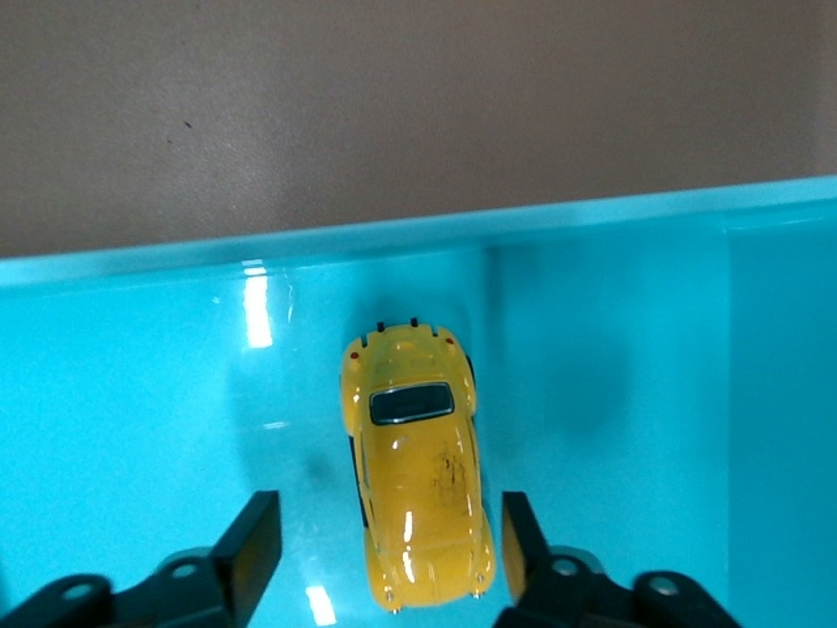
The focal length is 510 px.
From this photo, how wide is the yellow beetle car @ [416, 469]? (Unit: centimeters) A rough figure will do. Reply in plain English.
The true width of the yellow beetle car @ [416, 469] is 4 centimeters.
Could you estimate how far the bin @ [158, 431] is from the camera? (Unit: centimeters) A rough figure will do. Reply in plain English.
From the viewpoint of this photo, the bin @ [158, 431] is 18 centimeters away.
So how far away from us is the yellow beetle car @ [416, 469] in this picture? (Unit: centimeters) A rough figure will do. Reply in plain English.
From the lens, the yellow beetle car @ [416, 469] is about 14 centimeters away.
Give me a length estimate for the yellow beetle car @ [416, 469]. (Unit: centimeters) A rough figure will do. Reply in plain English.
The estimated length of the yellow beetle car @ [416, 469] is 8 centimeters.
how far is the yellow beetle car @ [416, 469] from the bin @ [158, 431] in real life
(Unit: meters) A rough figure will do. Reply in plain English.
The distance from the bin @ [158, 431] to the yellow beetle car @ [416, 469] is 0.10 meters.
